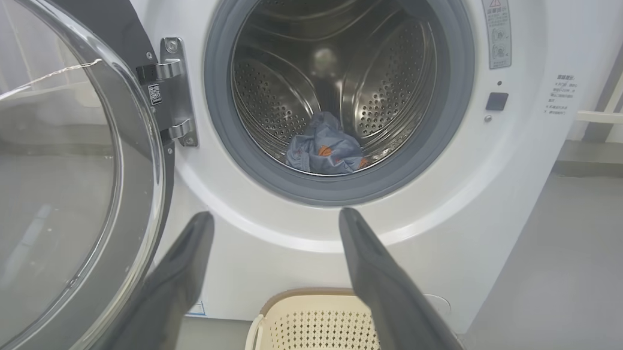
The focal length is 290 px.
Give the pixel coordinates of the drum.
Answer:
[272, 94]

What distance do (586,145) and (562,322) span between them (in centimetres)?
106.9

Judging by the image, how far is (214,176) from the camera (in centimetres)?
44.0

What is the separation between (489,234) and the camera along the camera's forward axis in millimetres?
453

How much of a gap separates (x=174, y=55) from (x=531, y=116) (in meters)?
0.439

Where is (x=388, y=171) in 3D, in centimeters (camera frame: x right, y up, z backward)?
(11.5, 0.5, -45.1)

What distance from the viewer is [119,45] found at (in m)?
0.250

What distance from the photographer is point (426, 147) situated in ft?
1.394

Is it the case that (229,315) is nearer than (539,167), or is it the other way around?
(539,167)

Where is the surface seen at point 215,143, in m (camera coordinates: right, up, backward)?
(-0.136, 0.044, -0.410)

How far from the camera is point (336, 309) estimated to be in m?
0.538

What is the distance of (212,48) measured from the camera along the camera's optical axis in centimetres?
34.9

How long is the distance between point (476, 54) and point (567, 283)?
747 millimetres

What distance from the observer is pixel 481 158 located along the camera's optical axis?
0.415m

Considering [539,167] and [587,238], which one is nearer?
[539,167]

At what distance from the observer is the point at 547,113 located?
1.216 ft

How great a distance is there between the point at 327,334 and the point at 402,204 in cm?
30.0

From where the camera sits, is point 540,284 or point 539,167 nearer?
point 539,167
